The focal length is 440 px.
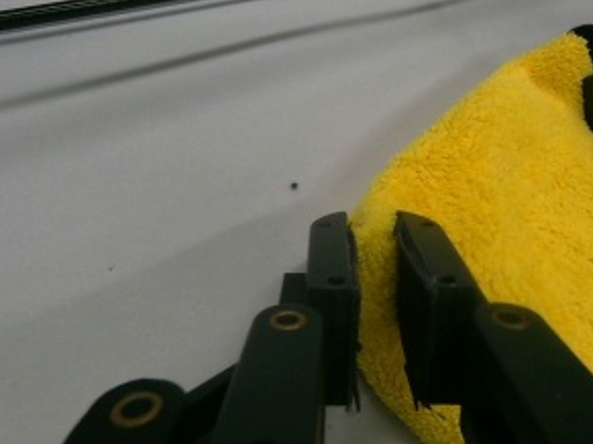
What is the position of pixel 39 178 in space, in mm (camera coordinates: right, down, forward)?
(-61, -10, 109)

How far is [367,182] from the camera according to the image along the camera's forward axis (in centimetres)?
13.2

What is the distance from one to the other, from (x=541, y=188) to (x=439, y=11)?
4.02 inches

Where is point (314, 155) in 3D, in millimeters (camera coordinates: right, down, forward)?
(6, -20, 131)

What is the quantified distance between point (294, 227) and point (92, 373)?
0.057m

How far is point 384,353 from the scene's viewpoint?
86 mm

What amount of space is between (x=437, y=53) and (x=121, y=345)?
0.483 ft

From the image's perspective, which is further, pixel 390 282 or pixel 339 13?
pixel 339 13

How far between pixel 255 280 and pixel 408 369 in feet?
0.146

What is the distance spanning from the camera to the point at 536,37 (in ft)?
0.625

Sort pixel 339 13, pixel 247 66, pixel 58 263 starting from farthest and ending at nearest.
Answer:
pixel 339 13 → pixel 247 66 → pixel 58 263

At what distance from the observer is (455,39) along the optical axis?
0.175 m

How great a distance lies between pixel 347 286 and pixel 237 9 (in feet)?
0.386

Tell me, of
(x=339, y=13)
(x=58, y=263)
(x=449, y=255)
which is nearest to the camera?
(x=449, y=255)

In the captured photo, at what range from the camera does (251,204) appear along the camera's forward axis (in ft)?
0.391

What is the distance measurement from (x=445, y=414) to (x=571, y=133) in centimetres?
10.4

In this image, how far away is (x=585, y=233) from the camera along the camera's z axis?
0.368 ft

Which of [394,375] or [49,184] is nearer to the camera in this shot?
[394,375]

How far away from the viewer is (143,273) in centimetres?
10.5

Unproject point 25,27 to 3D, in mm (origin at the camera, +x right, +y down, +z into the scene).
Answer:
(-75, -54, 127)

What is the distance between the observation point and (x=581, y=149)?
5.29 inches

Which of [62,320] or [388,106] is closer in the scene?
[62,320]

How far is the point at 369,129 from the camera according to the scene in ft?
0.464
